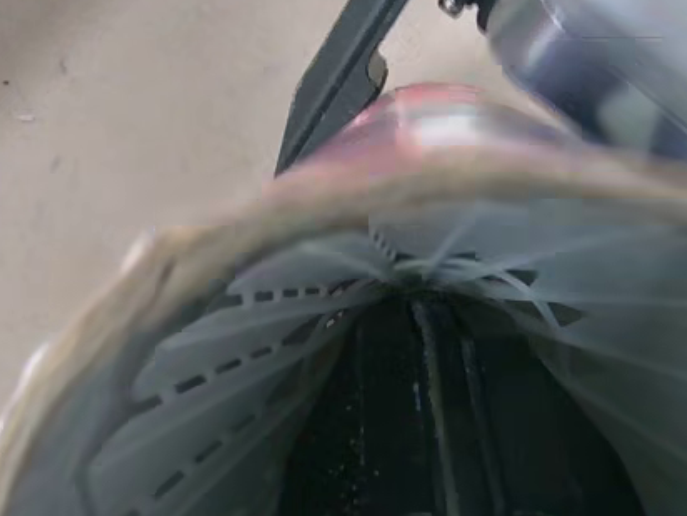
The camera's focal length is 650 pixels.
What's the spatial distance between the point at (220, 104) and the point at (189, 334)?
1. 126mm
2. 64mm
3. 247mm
1
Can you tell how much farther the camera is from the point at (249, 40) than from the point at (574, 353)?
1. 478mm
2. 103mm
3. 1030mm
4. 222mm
2
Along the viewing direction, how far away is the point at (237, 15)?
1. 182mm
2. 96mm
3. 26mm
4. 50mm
1
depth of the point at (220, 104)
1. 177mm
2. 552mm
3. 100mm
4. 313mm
1
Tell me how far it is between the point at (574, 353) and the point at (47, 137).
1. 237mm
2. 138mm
2
